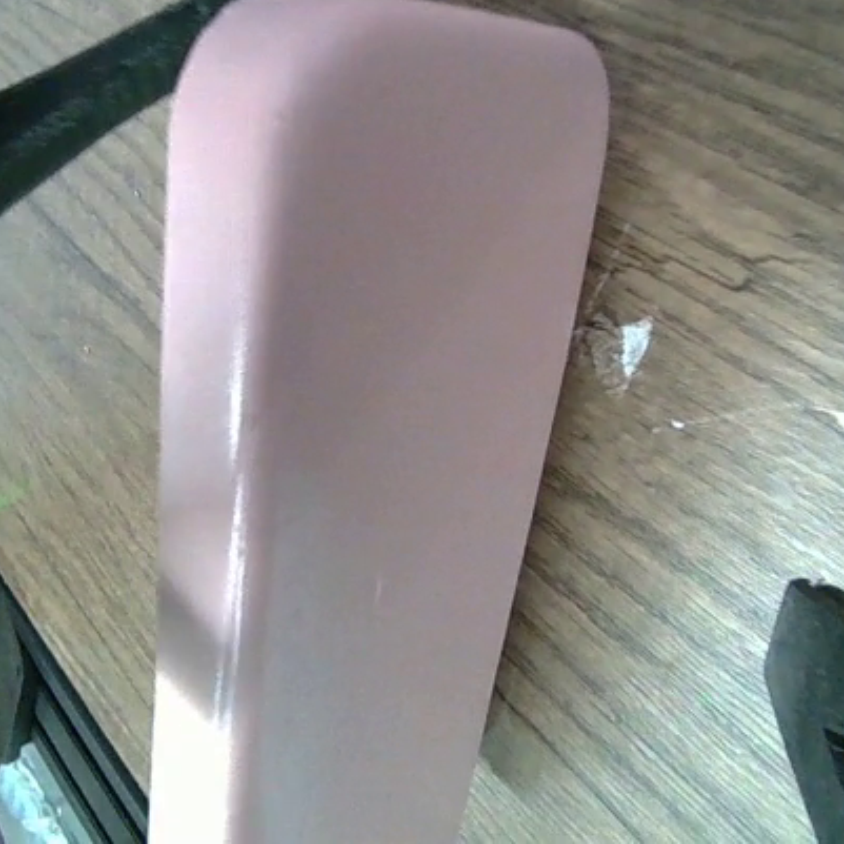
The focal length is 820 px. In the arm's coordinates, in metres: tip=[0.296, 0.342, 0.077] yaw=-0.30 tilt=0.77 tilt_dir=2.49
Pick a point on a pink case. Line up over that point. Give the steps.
Pink case: pixel (386, 158)
Spot straight below the gripper: (642, 484)
Offset right in the image ≈ -0.007 m
Offset up in the image ≈ 0.054 m
Image right, in the arm's axes = (cos(yaw), sin(yaw)) = (cos(-0.30), sin(-0.30)) = (0.955, -0.296)
Image up, in the arm's axes = (-sin(yaw), cos(yaw)) = (0.296, 0.955)
Move = offset right * image right + offset up * image up = -0.007 * (0.955, -0.296) + 0.054 * (0.296, 0.955) = (0.009, 0.054) m
New position = tip + move = (0.296, 0.342) + (0.009, 0.054) = (0.305, 0.396) m
Length of the move = sqrt(0.009^2 + 0.054^2) = 0.055 m
Already lined up (within 0.02 m)? 0.055 >= 0.02, so no
